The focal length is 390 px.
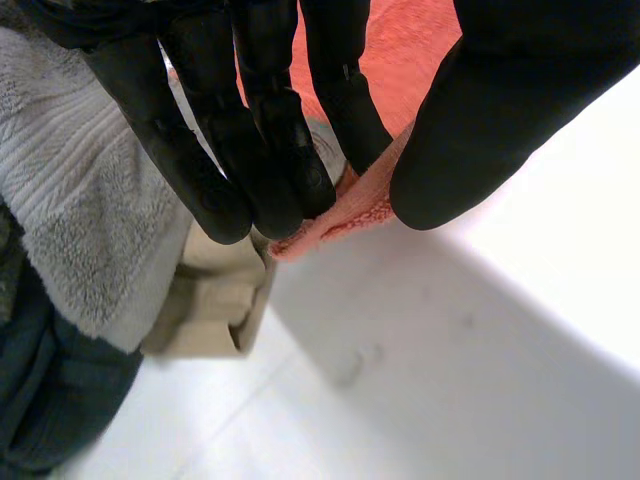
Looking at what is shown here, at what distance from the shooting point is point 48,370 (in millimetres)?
223

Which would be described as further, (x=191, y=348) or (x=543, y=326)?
(x=191, y=348)

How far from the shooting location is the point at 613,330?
5.78 inches

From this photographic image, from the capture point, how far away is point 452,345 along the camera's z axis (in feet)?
0.55

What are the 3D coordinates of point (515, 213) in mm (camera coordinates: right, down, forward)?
(89, -14, 178)

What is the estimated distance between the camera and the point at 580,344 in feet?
0.49

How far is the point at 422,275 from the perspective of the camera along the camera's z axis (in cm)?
18.5

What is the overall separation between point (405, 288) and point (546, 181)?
81 mm

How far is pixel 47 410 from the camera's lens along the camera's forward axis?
223 millimetres

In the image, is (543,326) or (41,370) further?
(41,370)

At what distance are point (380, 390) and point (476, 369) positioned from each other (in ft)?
0.14

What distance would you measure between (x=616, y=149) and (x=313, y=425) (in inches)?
7.21

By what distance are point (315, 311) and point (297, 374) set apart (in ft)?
0.10

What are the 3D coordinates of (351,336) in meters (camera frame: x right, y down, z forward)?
(0.015, 0.045, 0.188)

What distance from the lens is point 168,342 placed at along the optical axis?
23.0cm

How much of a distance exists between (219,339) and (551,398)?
15.5cm

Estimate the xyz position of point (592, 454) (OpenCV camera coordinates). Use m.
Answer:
(0.094, 0.073, 0.135)

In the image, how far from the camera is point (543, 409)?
0.15 m

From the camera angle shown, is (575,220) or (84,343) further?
(84,343)

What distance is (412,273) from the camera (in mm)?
187

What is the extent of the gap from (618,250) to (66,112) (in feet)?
0.88
